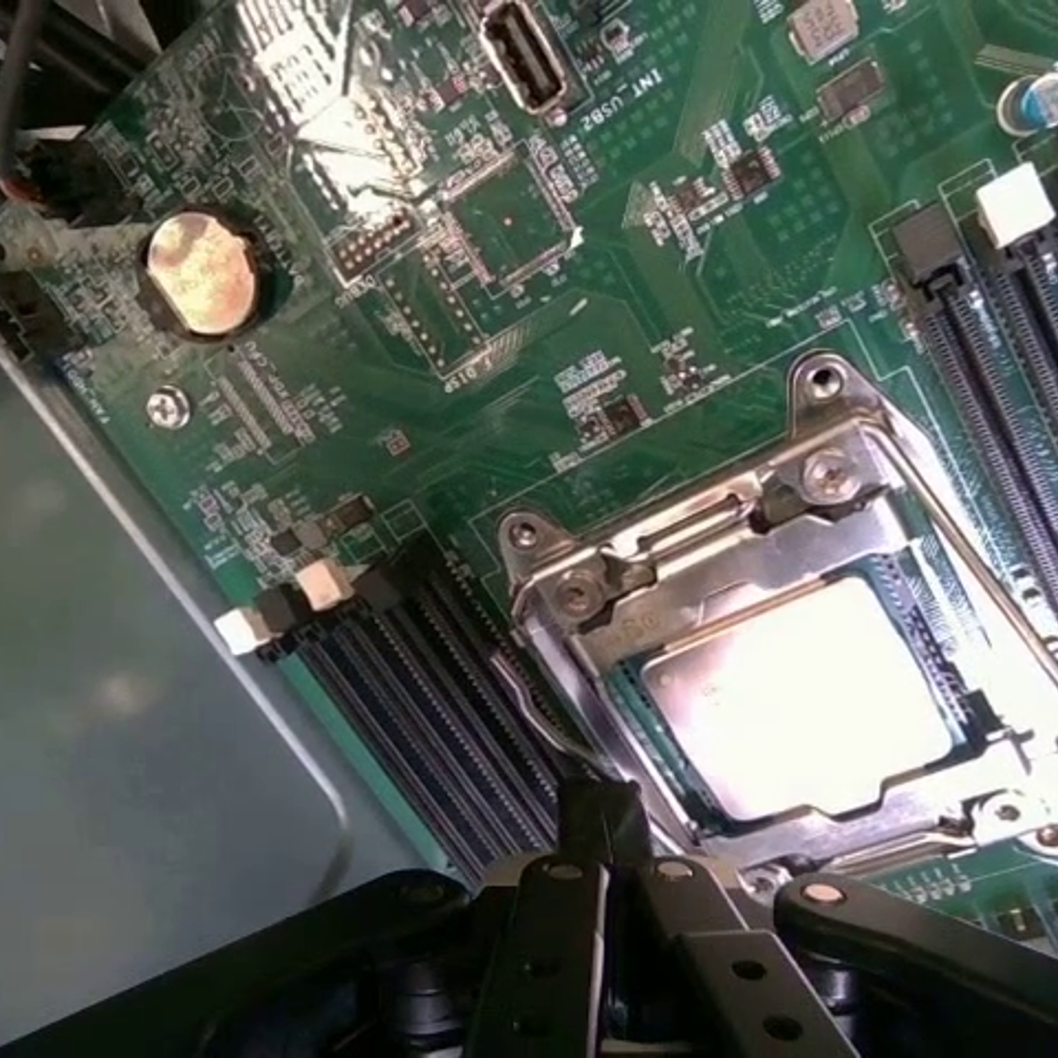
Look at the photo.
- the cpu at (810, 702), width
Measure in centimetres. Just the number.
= 4.3
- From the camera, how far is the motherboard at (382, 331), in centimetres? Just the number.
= 14.6
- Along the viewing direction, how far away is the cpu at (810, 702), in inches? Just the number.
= 5.8
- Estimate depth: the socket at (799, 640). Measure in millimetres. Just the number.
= 143
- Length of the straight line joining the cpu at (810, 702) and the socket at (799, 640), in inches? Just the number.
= 0.5
